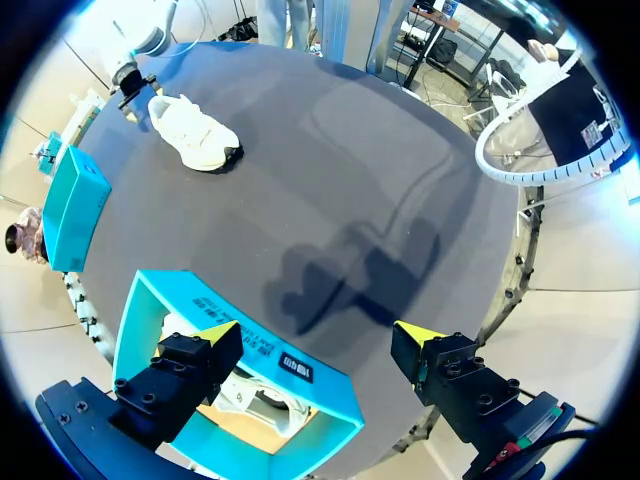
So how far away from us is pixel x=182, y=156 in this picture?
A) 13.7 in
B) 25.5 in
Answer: A) 13.7 in
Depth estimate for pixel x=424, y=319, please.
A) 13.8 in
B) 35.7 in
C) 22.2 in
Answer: A) 13.8 in
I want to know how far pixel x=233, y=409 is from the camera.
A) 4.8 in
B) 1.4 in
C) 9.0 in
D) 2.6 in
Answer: C) 9.0 in
